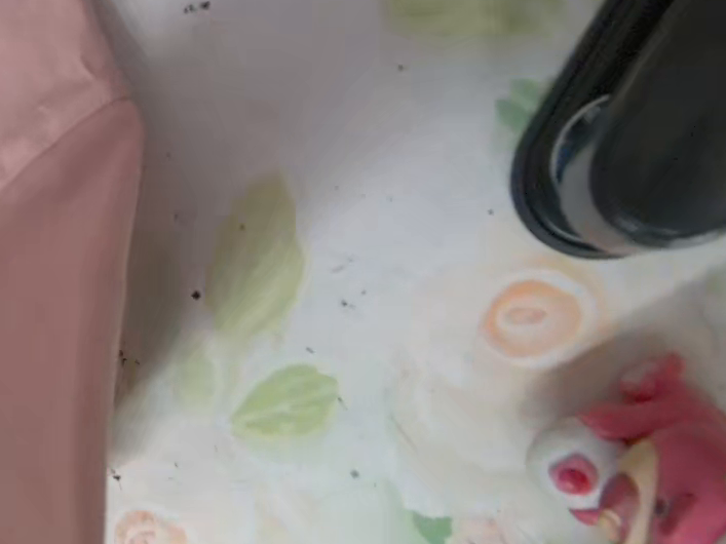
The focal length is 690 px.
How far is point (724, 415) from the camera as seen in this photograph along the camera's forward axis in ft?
0.662

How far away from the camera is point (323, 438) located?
235 millimetres

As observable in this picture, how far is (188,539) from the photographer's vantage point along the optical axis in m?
0.249

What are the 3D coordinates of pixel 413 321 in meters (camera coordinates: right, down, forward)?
(0.012, 0.015, 0.225)

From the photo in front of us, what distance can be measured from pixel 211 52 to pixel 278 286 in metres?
0.072

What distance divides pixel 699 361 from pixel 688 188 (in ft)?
0.260

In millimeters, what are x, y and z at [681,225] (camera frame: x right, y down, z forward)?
(51, -6, 153)

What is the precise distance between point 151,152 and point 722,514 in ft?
0.565

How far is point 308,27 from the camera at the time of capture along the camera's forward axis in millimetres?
216

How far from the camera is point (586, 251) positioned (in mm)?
210

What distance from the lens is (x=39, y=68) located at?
0.218 m

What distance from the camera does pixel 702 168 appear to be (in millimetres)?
151

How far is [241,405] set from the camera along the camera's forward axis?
0.777 ft

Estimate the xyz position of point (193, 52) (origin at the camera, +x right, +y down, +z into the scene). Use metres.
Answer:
(-0.053, -0.064, 0.220)

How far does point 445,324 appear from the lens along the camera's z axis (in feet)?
0.735

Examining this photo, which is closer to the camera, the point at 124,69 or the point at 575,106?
the point at 575,106

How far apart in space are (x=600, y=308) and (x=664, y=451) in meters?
0.043

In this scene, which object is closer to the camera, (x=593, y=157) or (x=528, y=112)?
(x=593, y=157)

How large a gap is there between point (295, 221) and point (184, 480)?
98 millimetres

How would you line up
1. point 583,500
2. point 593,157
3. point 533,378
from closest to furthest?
point 593,157, point 583,500, point 533,378

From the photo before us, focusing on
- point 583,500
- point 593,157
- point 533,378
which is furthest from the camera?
point 533,378

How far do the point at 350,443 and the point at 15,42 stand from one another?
168 mm
